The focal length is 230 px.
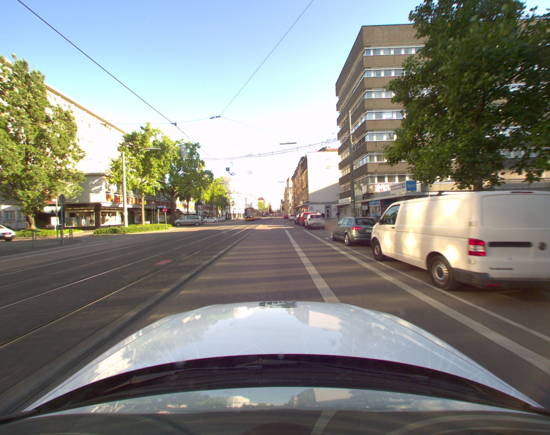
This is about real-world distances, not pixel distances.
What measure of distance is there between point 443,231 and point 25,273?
10.4 m

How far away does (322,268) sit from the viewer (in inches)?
258

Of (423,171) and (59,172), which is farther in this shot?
(59,172)

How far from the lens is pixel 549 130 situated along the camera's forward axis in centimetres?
809

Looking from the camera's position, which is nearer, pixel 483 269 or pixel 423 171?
pixel 483 269

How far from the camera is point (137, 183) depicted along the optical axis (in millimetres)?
34046

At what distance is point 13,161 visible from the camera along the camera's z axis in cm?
2444

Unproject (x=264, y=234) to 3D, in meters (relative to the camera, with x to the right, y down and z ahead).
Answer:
(-0.85, 1.31, 18.24)

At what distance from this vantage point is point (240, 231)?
21600mm

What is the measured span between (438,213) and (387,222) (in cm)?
253

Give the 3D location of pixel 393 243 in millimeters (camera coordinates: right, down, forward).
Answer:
(3329, 734, 6544)

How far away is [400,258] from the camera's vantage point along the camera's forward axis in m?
6.21

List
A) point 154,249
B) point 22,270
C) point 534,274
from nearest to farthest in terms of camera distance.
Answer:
point 534,274
point 22,270
point 154,249

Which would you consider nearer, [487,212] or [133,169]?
[487,212]

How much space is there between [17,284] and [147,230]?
2634 cm

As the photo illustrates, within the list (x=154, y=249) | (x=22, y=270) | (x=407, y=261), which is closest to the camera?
(x=407, y=261)

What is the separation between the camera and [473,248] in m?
4.03

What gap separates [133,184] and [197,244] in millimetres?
26749

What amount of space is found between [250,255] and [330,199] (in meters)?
47.6

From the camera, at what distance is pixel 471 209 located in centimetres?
408

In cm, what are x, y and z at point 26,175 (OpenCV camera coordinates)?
(-2714, -450, 2507)

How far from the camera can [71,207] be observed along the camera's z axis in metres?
33.9

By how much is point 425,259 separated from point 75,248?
1701 cm
